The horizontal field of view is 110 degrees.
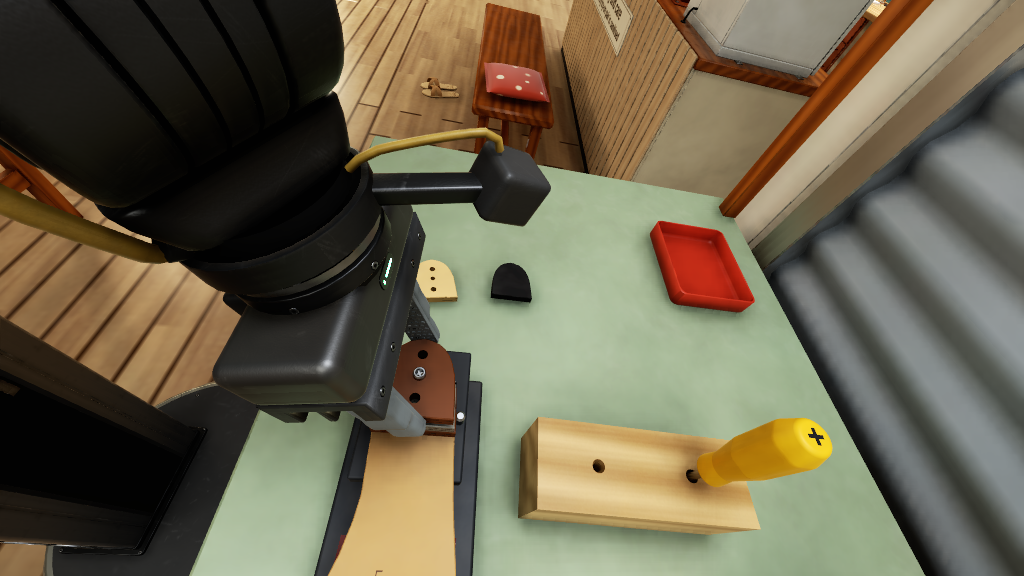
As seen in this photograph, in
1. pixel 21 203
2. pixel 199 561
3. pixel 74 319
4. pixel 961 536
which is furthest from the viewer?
pixel 74 319

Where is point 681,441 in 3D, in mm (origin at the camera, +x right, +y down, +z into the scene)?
(155, 140, 333)

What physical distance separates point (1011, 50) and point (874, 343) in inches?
13.31

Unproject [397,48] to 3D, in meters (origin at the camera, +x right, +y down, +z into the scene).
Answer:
(-0.843, -1.764, 2.686)

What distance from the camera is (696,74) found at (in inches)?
48.39

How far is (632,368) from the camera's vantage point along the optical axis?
1.482 ft

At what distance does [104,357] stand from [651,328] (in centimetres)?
154.3

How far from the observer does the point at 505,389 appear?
403mm

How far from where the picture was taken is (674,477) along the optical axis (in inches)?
12.29

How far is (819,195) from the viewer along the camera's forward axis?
55.9cm

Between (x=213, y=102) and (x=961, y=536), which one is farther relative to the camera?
(x=961, y=536)

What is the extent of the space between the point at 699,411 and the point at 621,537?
0.176 metres

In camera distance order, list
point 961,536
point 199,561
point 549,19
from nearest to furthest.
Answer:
point 199,561, point 961,536, point 549,19

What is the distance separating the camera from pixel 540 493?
0.932ft

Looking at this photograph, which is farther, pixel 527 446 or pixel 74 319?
pixel 74 319

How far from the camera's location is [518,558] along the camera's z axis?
0.314 metres

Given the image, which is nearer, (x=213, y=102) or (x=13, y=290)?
(x=213, y=102)

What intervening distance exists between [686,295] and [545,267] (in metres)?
0.200

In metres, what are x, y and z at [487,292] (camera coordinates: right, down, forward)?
(-0.032, 0.006, 0.477)

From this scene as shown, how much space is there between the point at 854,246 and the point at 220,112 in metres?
0.724

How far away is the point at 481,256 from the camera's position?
0.512m

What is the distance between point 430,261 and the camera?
18.68 inches

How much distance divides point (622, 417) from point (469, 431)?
174 millimetres
